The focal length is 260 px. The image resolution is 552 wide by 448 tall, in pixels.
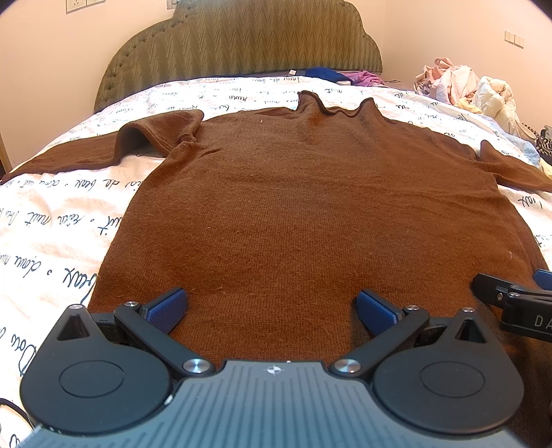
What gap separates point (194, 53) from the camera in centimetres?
87.4

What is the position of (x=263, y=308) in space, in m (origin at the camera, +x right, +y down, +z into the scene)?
(-0.005, 0.042, 0.134)

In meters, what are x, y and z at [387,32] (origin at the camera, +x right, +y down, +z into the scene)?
(0.977, -1.702, 1.537)

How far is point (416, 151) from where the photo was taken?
30.5cm

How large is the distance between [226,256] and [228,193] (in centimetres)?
7.1

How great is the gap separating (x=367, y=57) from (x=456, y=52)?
75.4 cm

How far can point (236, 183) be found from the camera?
0.226m

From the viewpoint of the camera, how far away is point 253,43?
1.014m

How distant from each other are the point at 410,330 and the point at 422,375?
1.03 inches

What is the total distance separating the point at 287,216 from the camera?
0.192 m

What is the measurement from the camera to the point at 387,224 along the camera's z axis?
18.6 cm

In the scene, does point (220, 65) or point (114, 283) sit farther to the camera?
point (220, 65)

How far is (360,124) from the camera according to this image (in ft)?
1.216

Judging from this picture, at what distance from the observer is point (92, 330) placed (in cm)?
6.7

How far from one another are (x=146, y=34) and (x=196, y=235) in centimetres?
105.1

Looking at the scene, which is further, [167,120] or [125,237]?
[167,120]

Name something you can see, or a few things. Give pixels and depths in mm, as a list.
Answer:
- bed (51, 224): 179 mm

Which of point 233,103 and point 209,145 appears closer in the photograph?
point 209,145
